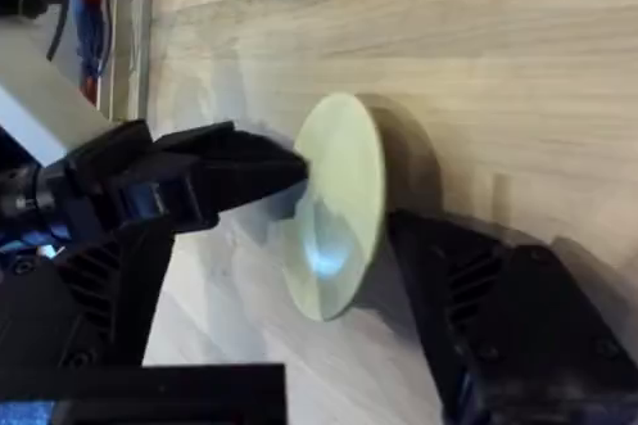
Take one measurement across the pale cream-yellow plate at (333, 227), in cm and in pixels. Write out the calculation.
True span ≈ 10.6 cm
Edges: (317, 318), (353, 96)
Span in pixels = √((353 − 317)² + (318 − 96)²) = 225 px
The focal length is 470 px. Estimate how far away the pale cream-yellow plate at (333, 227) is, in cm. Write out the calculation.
Depth = focal length × true span ÷ span in pixels = 470 × 10.6 ÷ 225 = 22.1 cm
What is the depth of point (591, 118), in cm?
15.7
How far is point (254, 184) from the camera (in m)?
0.253
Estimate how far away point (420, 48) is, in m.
0.214
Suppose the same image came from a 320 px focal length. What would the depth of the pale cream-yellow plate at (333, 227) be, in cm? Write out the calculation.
Depth = focal length × true span ÷ span in pixels = 320 × 10.6 ÷ 225 = 15.1 cm
